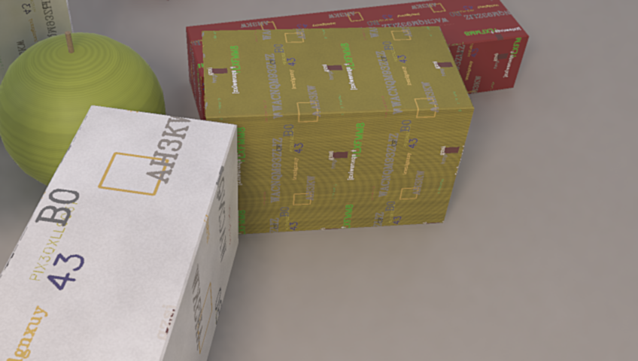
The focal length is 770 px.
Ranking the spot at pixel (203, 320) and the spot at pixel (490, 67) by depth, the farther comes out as the spot at pixel (490, 67).
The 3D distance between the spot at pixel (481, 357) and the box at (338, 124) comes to 118 mm.
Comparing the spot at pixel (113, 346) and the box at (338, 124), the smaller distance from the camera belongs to the spot at pixel (113, 346).
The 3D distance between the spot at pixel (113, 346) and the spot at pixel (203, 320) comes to 65 mm.
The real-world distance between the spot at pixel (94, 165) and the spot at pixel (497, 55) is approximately 253 mm.
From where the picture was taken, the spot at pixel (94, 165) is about 292 mm away.
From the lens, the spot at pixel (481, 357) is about 333 mm away.
